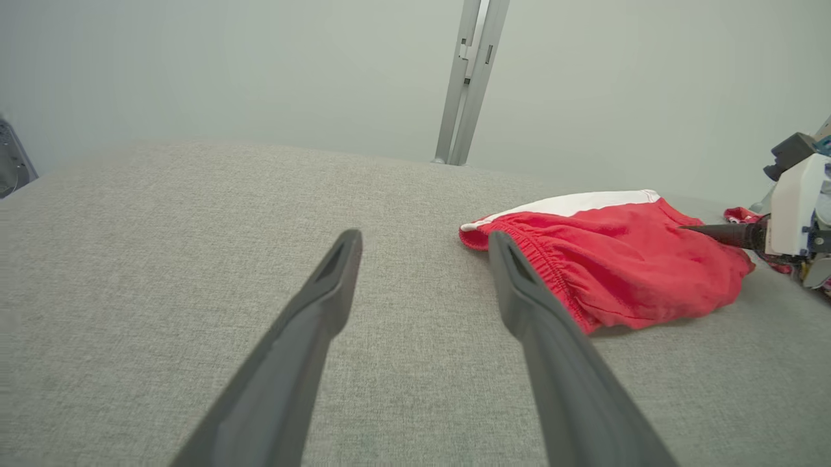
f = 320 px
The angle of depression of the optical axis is 40 degrees.
